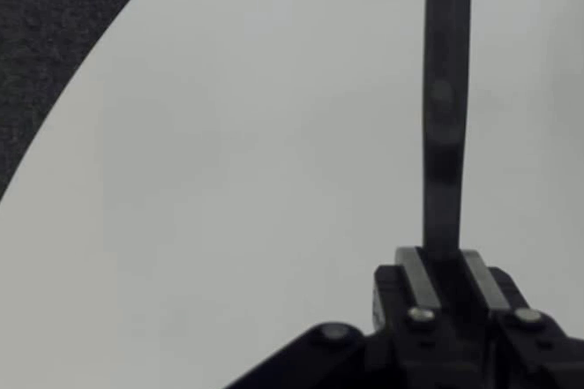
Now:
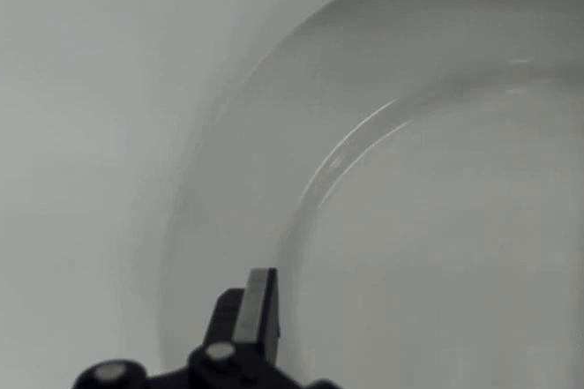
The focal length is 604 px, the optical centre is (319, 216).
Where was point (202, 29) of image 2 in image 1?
out of view
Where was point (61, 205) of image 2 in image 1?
[485, 48]
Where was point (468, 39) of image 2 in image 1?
out of view
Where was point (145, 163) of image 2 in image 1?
out of view
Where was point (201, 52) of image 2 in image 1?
out of view
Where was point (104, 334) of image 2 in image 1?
[537, 148]
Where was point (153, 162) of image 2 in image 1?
out of view
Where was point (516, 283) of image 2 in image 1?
out of view
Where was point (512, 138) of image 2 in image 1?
out of view
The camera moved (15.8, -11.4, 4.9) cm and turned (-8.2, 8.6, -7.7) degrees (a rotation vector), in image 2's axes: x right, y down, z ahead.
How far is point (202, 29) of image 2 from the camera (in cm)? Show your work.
In image 1: out of view, so can't triangulate
Estimated depth ≈ 23.0 cm
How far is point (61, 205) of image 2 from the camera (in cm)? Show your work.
In image 1: (485, 48)
Lens distortion: small
Without the rotation = (485, 48) rotated by (8.2, -8.6, 7.7) degrees = (423, -24)
Shift in x = 423 - 61 = 362 px
Pixels from centre = 423 - 319 = 104 px
Depth = (focal length × move right - pixels from centre × move ahead) / shift = (604 × 15.8 - 104 × 4.9) / 362 = (9543.2 - 509.6) / 362 = 9033.6 / 362 = 25.0 cm
